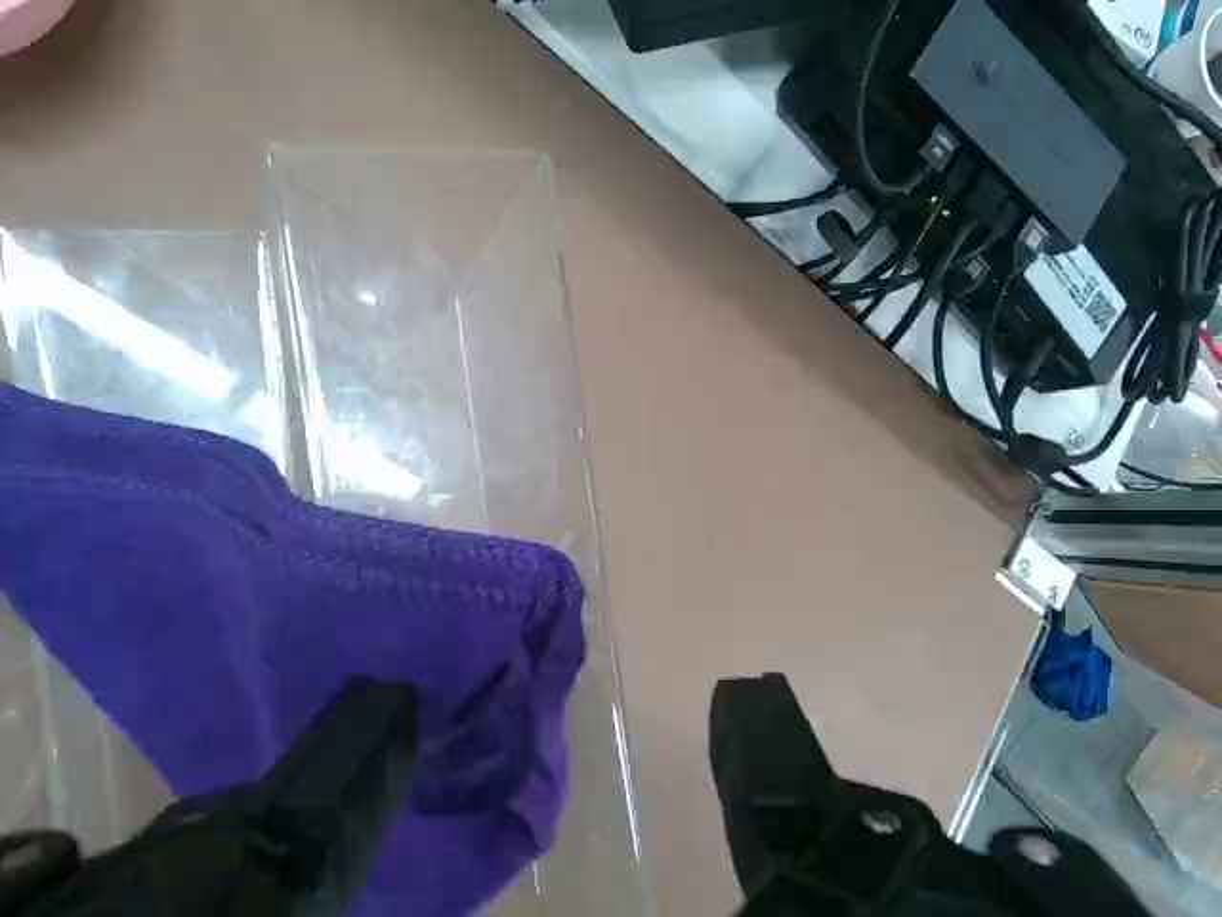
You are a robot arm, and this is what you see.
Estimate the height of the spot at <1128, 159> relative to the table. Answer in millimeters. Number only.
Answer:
60
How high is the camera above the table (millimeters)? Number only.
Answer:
350
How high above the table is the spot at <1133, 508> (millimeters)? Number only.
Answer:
58
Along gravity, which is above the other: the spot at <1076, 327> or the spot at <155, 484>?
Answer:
spot at <155, 484>
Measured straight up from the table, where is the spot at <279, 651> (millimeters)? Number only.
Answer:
127
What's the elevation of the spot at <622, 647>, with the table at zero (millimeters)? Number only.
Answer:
0
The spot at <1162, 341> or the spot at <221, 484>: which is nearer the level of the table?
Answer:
spot at <1162, 341>
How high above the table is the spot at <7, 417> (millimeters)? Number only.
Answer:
93
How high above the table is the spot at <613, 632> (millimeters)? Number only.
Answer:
0
